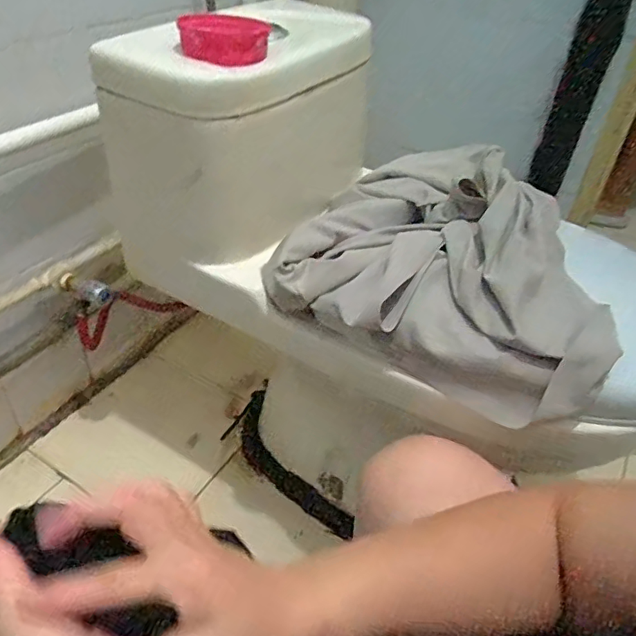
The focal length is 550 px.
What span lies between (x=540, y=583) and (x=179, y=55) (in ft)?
1.88

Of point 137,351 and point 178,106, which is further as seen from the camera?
point 137,351

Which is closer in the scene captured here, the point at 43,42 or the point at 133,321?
the point at 43,42

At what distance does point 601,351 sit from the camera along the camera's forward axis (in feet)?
1.67

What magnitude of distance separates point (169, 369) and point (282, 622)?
2.724 ft

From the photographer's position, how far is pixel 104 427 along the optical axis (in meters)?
0.98

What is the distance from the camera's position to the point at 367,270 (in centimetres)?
57.1

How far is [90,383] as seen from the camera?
40.85 inches

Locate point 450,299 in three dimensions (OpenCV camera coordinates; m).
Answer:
(0.132, -0.019, 0.551)

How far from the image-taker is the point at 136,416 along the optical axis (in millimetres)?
999

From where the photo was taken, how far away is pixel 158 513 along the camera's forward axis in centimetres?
30.0

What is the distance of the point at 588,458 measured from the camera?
1.874ft

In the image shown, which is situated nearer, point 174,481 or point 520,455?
point 520,455

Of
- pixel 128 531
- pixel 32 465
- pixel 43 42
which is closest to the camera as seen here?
pixel 128 531

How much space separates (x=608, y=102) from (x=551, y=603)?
0.87m

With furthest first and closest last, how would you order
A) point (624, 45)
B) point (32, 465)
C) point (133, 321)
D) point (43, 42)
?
point (133, 321), point (32, 465), point (624, 45), point (43, 42)

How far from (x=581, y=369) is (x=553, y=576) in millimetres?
207

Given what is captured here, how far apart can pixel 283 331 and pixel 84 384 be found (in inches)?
22.66

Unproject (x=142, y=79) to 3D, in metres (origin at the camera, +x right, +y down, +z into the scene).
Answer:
(-0.187, -0.254, 0.590)

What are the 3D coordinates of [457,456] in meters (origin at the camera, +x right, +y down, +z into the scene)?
(0.122, 0.121, 0.478)

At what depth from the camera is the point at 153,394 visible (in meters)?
1.04

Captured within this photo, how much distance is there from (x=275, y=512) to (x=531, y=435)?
48.3 cm

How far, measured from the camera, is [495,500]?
1.293ft
